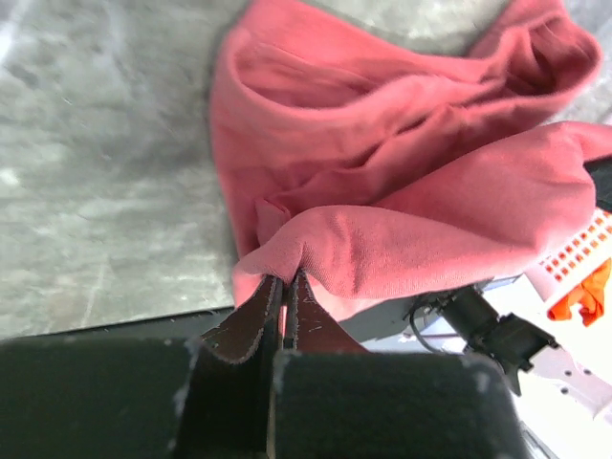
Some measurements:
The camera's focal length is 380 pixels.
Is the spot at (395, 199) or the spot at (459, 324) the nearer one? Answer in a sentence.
The spot at (395, 199) sits closer.
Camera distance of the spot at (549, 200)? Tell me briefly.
Approximately 0.172 meters.
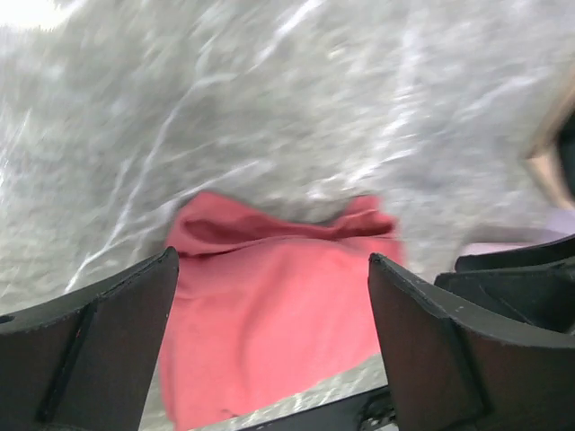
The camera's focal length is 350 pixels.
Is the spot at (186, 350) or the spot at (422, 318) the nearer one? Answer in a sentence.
The spot at (422, 318) sits closer.
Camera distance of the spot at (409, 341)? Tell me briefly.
Approximately 0.099 meters.
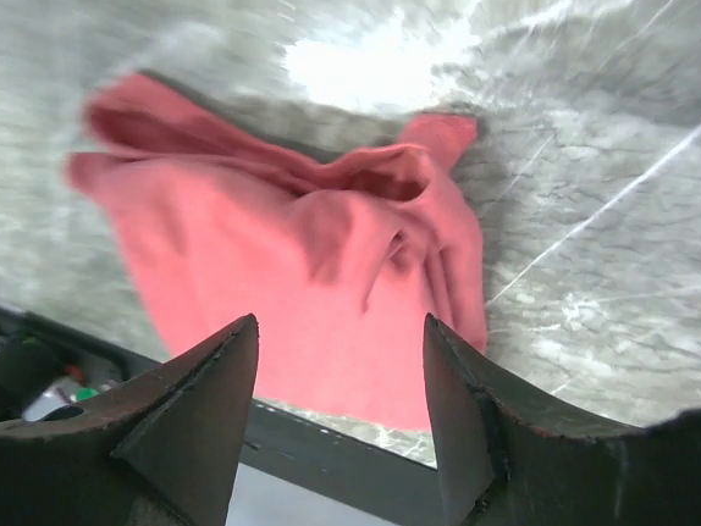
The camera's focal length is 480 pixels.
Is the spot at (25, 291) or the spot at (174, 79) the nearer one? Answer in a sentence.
The spot at (174, 79) sits closer.
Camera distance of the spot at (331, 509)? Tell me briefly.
Approximately 0.509 meters.
